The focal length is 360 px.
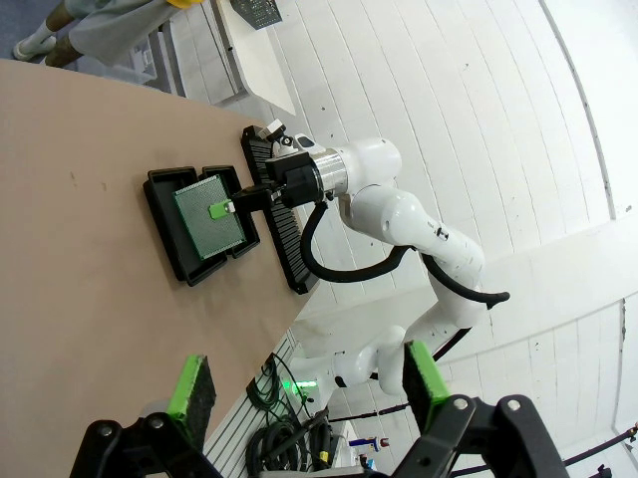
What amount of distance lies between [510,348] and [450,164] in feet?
4.031

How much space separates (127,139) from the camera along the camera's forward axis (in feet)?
1.656

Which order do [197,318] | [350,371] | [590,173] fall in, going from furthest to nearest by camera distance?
[590,173] → [350,371] → [197,318]

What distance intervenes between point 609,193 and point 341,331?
1.960 metres

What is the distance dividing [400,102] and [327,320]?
140.5cm

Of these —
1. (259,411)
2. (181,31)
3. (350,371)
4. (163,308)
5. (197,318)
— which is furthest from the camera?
(181,31)

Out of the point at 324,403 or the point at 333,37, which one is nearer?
the point at 324,403

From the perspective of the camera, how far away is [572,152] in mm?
1776

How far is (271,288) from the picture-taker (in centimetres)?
87.2

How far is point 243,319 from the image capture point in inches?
27.93

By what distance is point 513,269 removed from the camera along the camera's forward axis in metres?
1.930

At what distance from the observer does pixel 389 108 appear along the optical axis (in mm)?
2005

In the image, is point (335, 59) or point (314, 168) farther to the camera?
point (335, 59)

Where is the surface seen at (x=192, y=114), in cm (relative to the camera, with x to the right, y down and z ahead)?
(-27.5, -28.5, 72.6)

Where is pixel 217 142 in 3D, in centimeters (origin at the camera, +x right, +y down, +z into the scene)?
(-23.7, -23.8, 80.8)

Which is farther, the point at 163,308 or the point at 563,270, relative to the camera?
the point at 563,270

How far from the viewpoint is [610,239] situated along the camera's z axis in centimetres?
172.7

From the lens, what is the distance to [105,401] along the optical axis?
1.120 ft

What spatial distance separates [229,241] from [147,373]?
9.84 inches

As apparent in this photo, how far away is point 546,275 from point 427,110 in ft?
4.033

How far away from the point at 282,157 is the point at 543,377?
94.23 inches

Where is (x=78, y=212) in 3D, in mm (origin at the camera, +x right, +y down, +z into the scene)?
(-302, -39, 384)

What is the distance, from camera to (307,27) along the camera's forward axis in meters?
2.023
